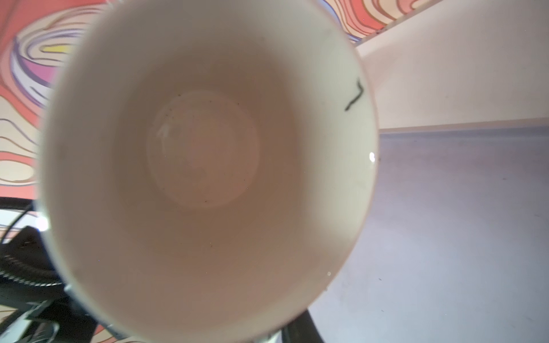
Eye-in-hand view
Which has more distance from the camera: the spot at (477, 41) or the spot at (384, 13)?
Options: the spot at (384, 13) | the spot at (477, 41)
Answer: the spot at (384, 13)
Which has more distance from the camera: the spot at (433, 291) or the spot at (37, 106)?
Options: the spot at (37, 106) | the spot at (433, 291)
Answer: the spot at (37, 106)
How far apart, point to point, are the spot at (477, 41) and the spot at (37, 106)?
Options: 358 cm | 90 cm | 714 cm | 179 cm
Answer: 90 cm
